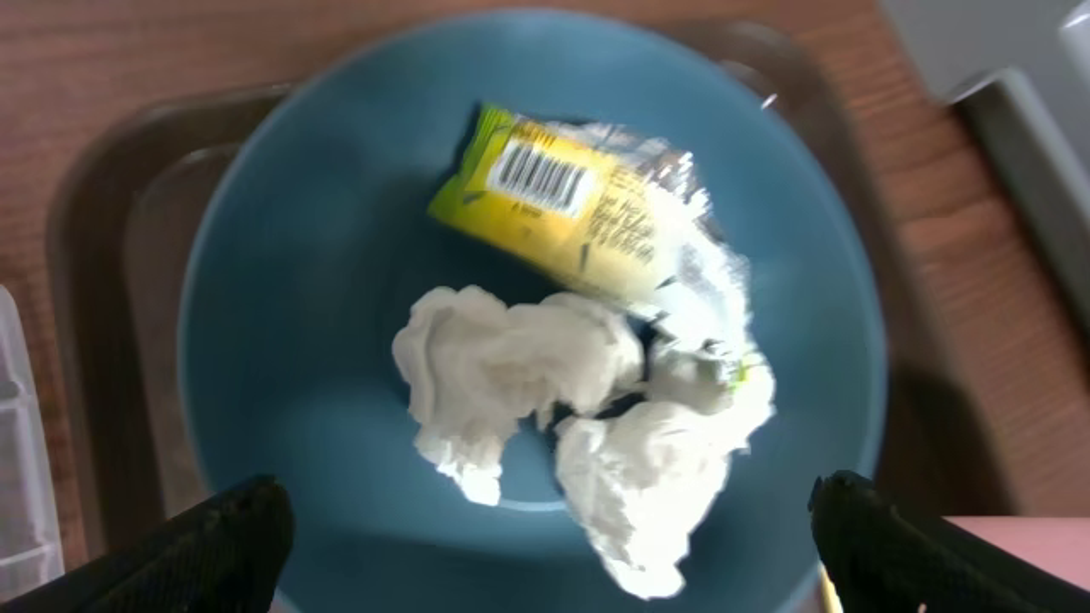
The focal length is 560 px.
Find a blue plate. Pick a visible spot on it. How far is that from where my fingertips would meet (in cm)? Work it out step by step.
Where the fingertips would meet: pixel (543, 503), depth ≈ 9.5 cm
Blue plate: pixel (324, 249), depth ≈ 18.0 cm
Ahead = object depth − fingertip depth = 18.0 − 9.5 = 8.5 cm
Right of the fingertips ≈ -7.2 cm
Down from the fingertips ≈ -5.3 cm
Straight-line distance = √(ahead² + right² + down²) = √(8.5² + (-7.2)² + (-5.3)²) = 12.3 cm
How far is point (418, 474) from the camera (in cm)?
18.5
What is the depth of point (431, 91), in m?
0.177
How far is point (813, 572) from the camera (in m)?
0.155
